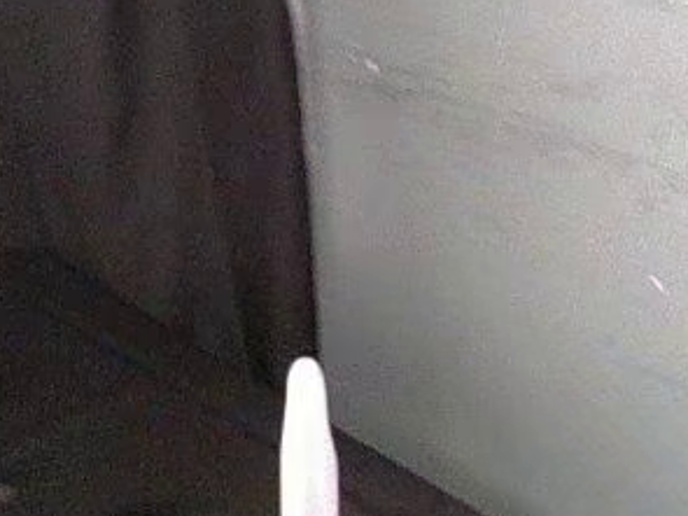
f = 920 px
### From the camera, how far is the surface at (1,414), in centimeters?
73cm.

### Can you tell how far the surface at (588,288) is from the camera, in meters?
0.88m.

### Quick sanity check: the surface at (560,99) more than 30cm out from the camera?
Yes.

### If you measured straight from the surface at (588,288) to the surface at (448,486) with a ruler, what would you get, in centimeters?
36cm.

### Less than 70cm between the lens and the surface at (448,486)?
No.

